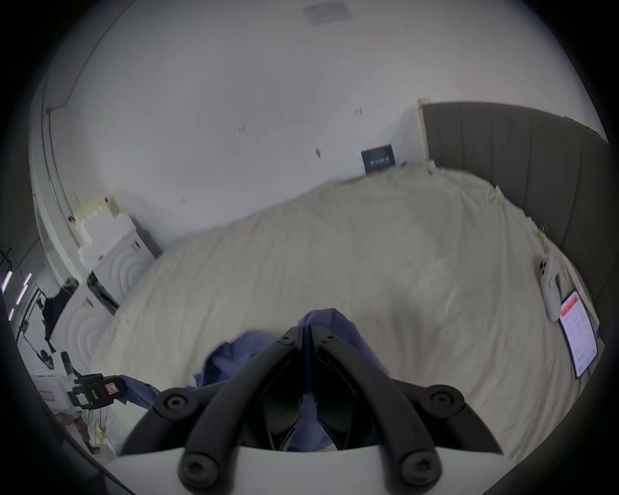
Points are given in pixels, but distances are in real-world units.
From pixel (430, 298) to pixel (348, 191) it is 59.1 cm.
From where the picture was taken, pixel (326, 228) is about 56.9 cm away.
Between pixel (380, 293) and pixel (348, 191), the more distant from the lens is pixel (348, 191).
